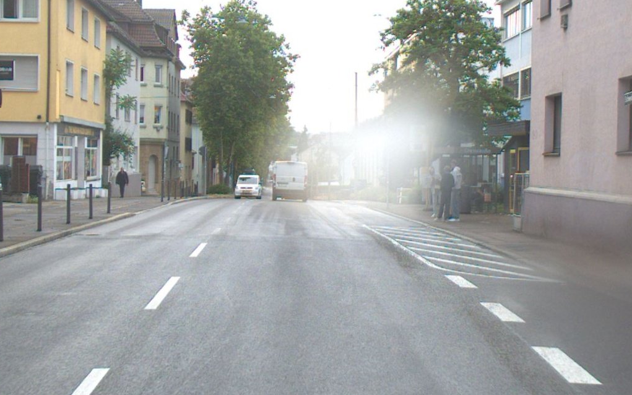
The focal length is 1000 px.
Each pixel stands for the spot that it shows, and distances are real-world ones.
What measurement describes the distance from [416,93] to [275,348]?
38.4 metres

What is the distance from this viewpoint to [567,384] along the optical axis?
24.8 ft

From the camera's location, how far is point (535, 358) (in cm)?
847

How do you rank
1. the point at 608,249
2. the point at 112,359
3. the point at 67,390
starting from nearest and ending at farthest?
the point at 67,390 → the point at 112,359 → the point at 608,249

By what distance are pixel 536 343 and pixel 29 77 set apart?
36775 millimetres

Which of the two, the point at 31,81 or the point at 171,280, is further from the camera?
the point at 31,81

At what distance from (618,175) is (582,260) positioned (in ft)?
6.18

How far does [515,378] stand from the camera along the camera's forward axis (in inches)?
304

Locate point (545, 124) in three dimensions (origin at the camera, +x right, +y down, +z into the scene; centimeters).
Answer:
(555, -168, 2416)

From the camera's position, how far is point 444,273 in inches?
612

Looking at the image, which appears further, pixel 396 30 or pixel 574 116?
pixel 396 30

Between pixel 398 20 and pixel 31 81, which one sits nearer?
pixel 31 81

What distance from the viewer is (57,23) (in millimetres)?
42362

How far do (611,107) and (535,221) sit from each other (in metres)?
5.63

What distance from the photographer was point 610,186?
19.6 metres

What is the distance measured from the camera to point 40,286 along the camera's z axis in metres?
12.5

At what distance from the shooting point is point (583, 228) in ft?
68.5

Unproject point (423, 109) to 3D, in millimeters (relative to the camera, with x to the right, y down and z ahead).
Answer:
(4759, -3731, 44218)

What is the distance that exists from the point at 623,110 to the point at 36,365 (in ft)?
46.8

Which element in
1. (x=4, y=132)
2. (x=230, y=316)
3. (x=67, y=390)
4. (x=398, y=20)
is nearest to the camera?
(x=67, y=390)

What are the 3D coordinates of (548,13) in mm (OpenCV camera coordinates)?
(5754, -4324, 24607)

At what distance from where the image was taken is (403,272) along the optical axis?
50.3 ft

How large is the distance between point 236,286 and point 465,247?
1025 centimetres
